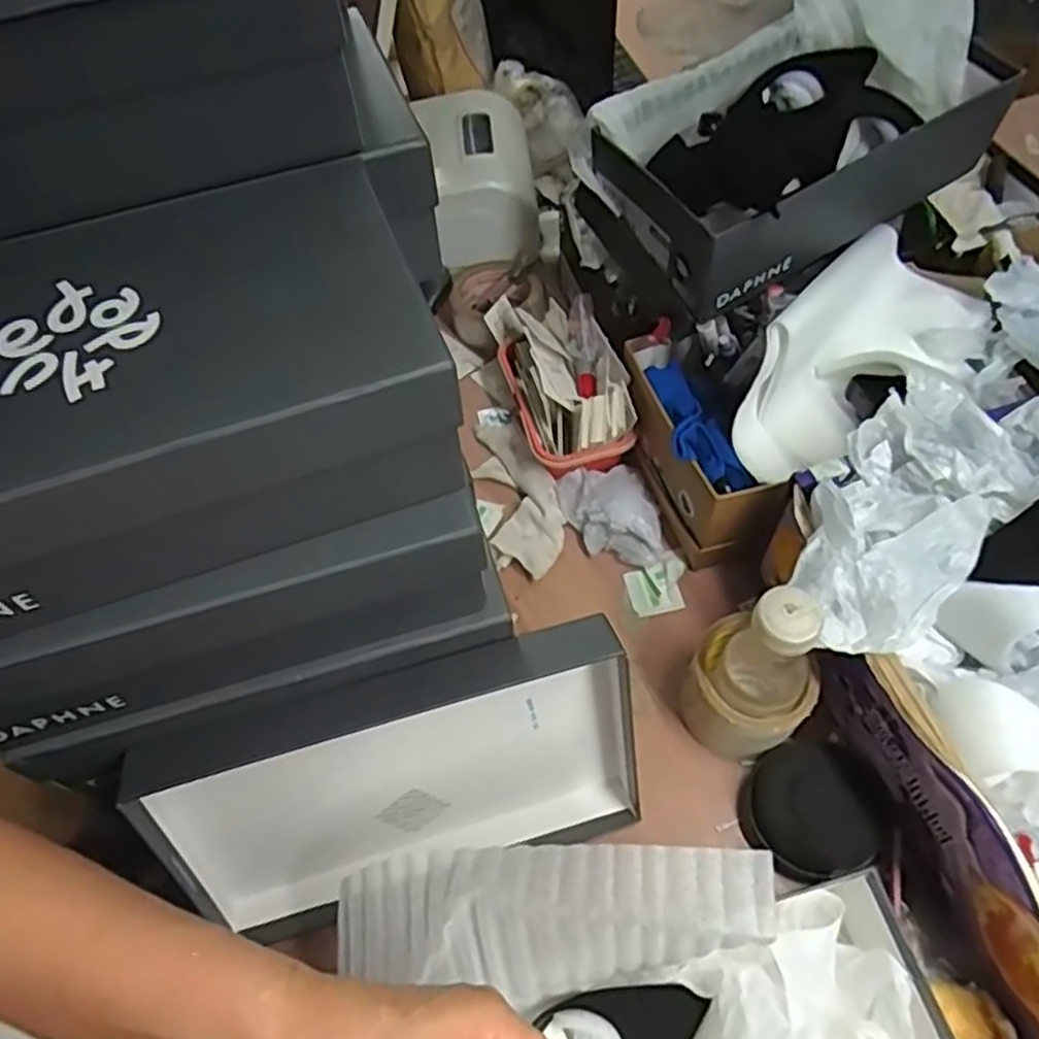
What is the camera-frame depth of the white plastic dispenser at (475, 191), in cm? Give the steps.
Edge pixels: (462, 91), (496, 262)
Real size across the view ≈ 19.5 cm
Size in pixels = √((496 - 462)² + (262 - 91)²) = 174 px
Focal length ≈ 790 px
Depth = focal length · real size / size in pixels = 790 · 19.5 / 174 = 88.5 cm
